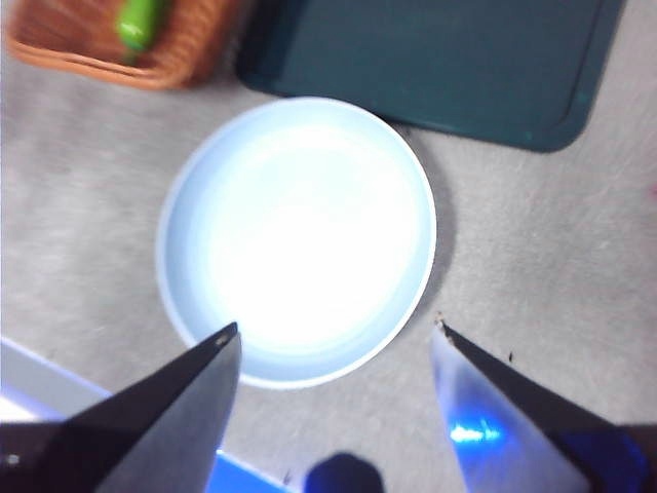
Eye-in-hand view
Input: Checking: how far is the plate at (185, 298) from my camera right now in m?
Output: 0.344
Input: How much depth separates the tray at (431, 62) from the spot at pixel (240, 17) in m?
Output: 0.054
Input: Let me know whether the spot at pixel (611, 440) is farther from the camera than 0.044 m. (Y/N)
Output: Y.
Input: Between the spot at pixel (421, 451) and the spot at pixel (226, 251), what's closest to the camera?
Output: spot at pixel (421, 451)
Input: Verify: the spot at pixel (292, 281) has smaller depth from the camera than the spot at pixel (117, 228). (Y/N)
Output: Y.
Input: How far off is the tray at (431, 62) from the plate at (185, 298) in m?
Output: 0.248
